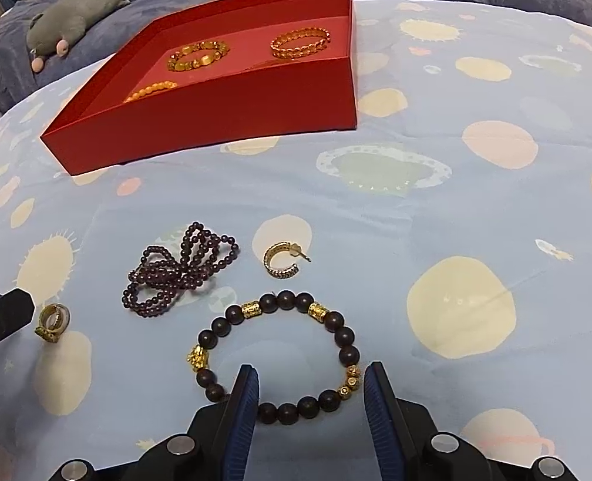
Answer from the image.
**Depth to the spot at pixel x=419, y=57, please. In cm, please.**
About 26.6 centimeters from the camera.

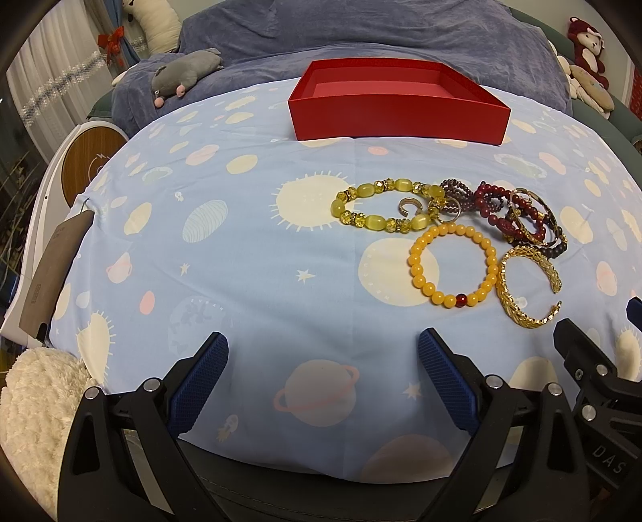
**Depth to the spot at pixel x=114, y=307, please. In cm, please.**
About 15.5 centimeters from the camera.

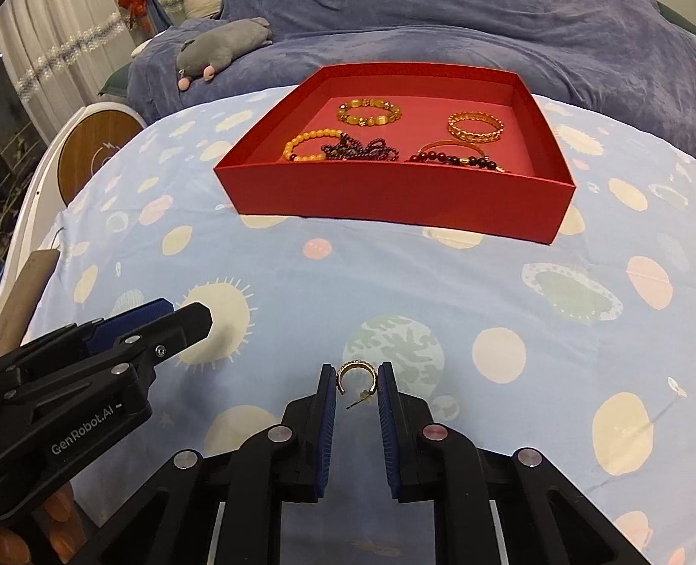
**Depth to the spot at pixel x=251, y=89, please. In cm, please.**
About 81.5 centimeters from the camera.

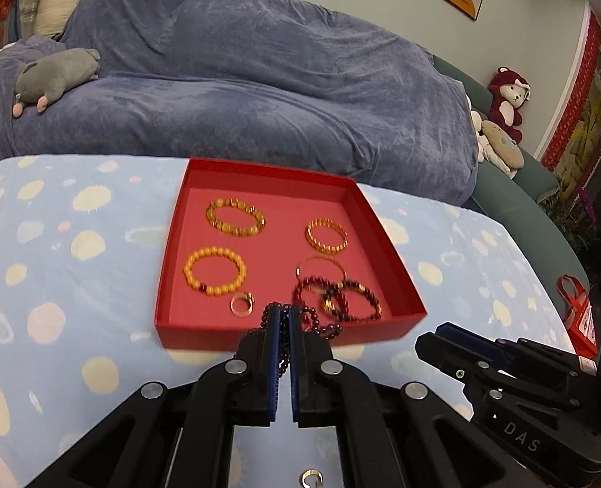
**Depth to the spot at pixel x=466, y=149, please. In cm, please.**
About 112.0 centimeters from the camera.

